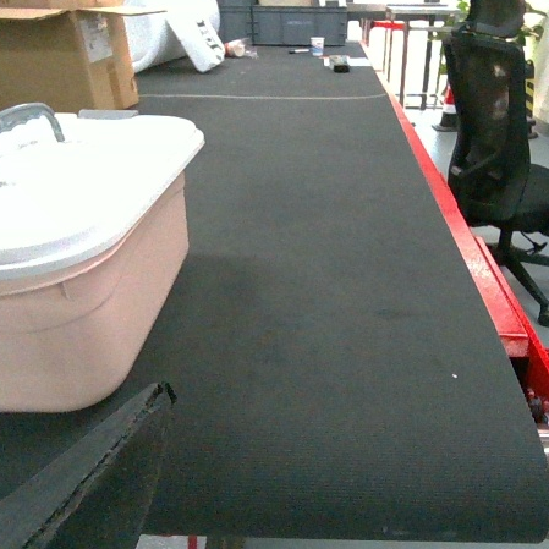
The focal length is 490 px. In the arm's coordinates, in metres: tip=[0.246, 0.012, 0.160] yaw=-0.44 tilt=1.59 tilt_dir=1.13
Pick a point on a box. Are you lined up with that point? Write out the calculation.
Box: pixel (44, 312)
Going straight down, the gripper lands: below the image
Gap right in the image ≈ -0.184 m
Gap up in the image ≈ 0.179 m
Image right, in the arm's axes = (cos(yaw), sin(yaw)) = (cos(-0.44), sin(-0.44)) = (0.905, -0.426)
Image up, in the arm's axes = (-sin(yaw), cos(yaw)) = (0.426, 0.905)
Move = gap right × image right + gap up × image up = -0.184 × (0.905, -0.426) + 0.179 × (0.426, 0.905) = (-0.090, 0.240) m
Goal = tip + move = (0.246, 0.012) + (-0.090, 0.240) = (0.156, 0.252) m
Length of the move = √((-0.090)² + 0.240²) = 0.256 m
Lined up (within 0.02 m)? 0.256 ≥ 0.02, so no
